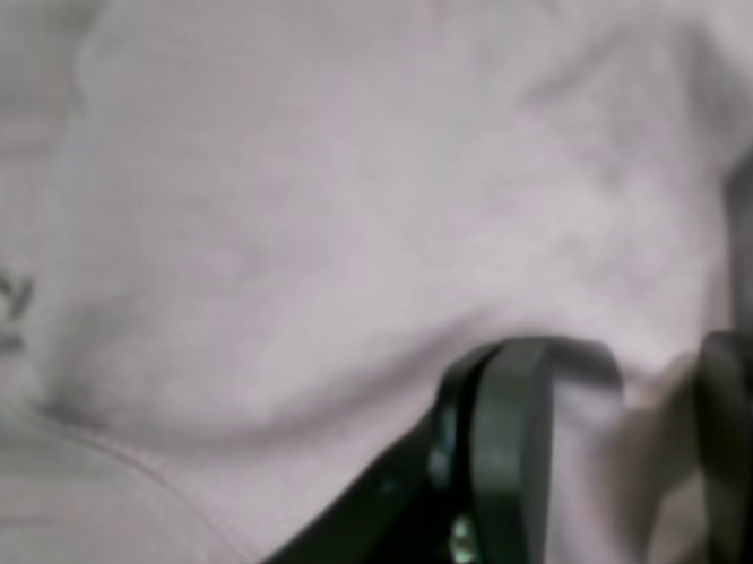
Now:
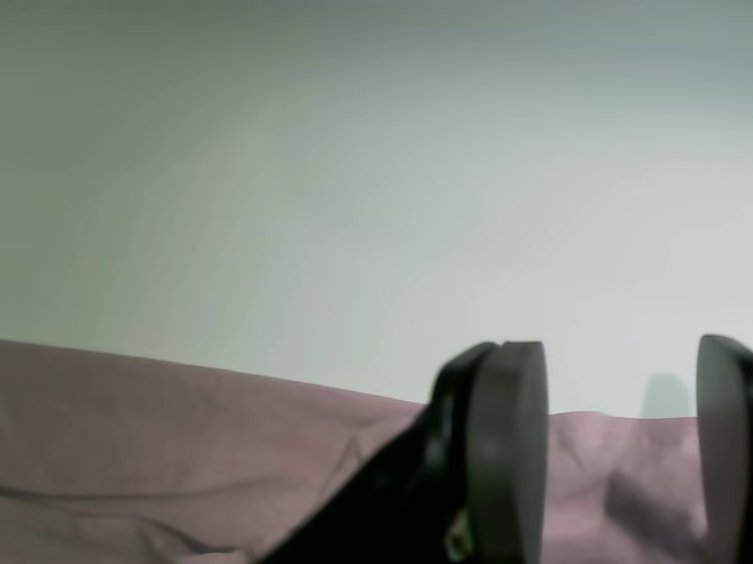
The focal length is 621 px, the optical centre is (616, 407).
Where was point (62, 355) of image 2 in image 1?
out of view
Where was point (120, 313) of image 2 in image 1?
out of view
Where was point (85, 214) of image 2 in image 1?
out of view
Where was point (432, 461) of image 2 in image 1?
on the gripper
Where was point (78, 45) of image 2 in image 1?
out of view
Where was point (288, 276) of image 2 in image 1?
out of view
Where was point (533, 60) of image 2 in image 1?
out of view
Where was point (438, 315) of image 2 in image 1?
out of view
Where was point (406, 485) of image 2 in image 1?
on the gripper
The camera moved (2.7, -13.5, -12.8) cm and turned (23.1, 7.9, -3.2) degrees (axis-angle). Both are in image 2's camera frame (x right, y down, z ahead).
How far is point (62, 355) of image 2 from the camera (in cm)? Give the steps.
Match in image 1: out of view, so can't triangulate
Estimated depth ≈ 30.4 cm
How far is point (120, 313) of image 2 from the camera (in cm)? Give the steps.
Match in image 1: out of view, so can't triangulate
Estimated depth ≈ 31.1 cm
